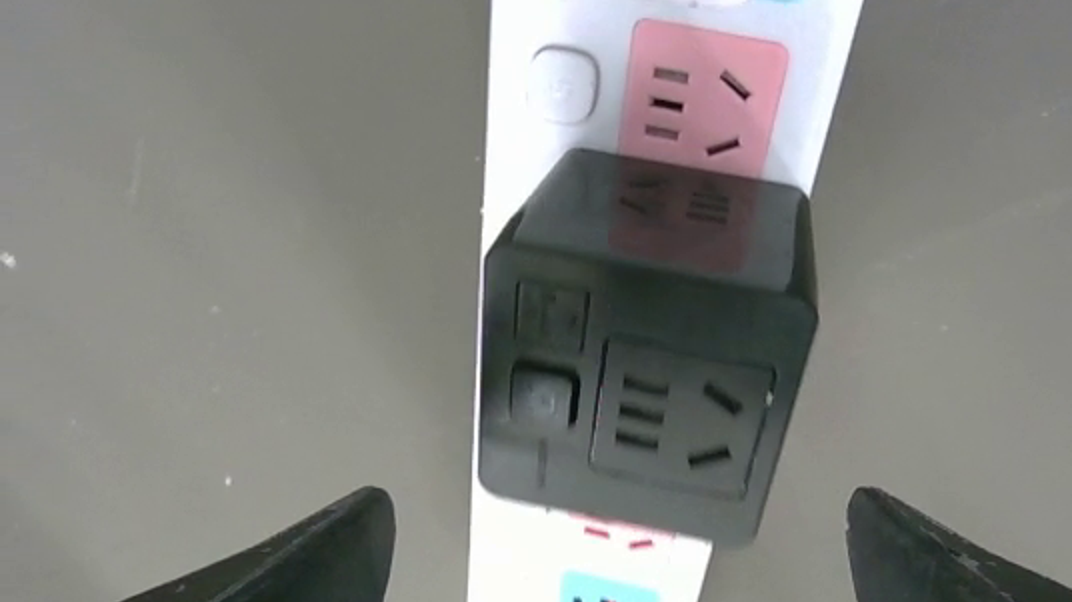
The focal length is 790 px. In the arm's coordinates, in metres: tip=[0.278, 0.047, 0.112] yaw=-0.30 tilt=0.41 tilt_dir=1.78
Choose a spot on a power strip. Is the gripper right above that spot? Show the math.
Power strip: pixel (593, 69)
Spot straight below the gripper: (629, 476)
Offset right in the picture ≈ -0.020 m
Offset up in the picture ≈ 0.069 m
Picture right, in the arm's axes = (cos(yaw), sin(yaw)) = (cos(-0.30), sin(-0.30)) = (0.955, -0.296)
Picture up, in the arm's axes = (-sin(yaw), cos(yaw)) = (0.296, 0.955)
Move = offset right × picture right + offset up × picture up = -0.020 × (0.955, -0.296) + 0.069 × (0.296, 0.955) = (0.001, 0.072) m
Target = tip + move = (0.278, 0.047) + (0.001, 0.072) = (0.279, 0.119) m
Length of the move = √(0.001² + 0.072²) = 0.072 m
Lined up (within 0.02 m)? 0.072 ≥ 0.02, so no
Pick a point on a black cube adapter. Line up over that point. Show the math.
Black cube adapter: pixel (651, 289)
Spot straight below the gripper: (629, 476)
Offset right in the picture ≈ 0.004 m
Offset up in the picture ≈ 0.041 m
Picture right, in the arm's axes = (cos(yaw), sin(yaw)) = (cos(-0.30), sin(-0.30)) = (0.955, -0.296)
Picture up, in the arm's axes = (-sin(yaw), cos(yaw)) = (0.296, 0.955)
Move = offset right × picture right + offset up × picture up = 0.004 × (0.955, -0.296) + 0.041 × (0.296, 0.955) = (0.016, 0.038) m
Target = tip + move = (0.278, 0.047) + (0.016, 0.038) = (0.294, 0.085) m
Length of the move = √(0.016² + 0.038²) = 0.041 m
Already lined up (within 0.02 m)? 0.041 ≥ 0.02, so no
